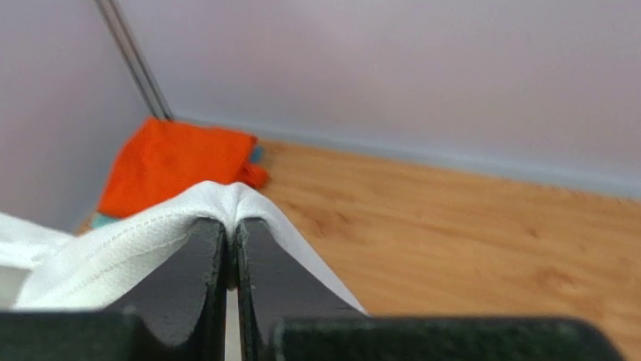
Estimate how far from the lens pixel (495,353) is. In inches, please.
Approx. 1.3 inches.
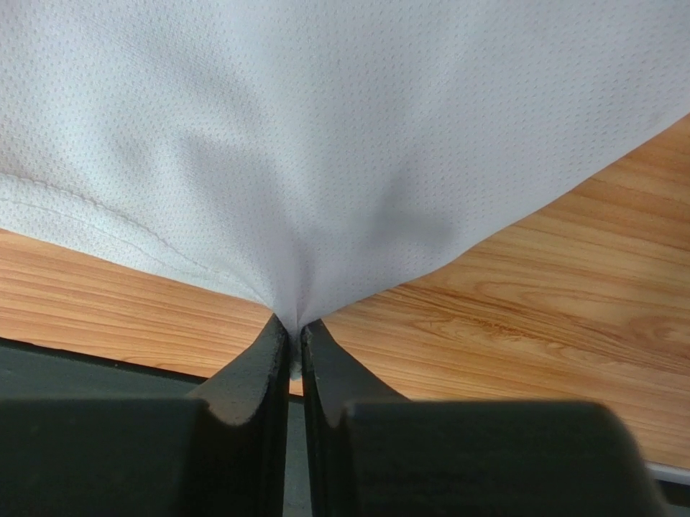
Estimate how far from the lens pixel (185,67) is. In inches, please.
Approx. 3.8 inches.
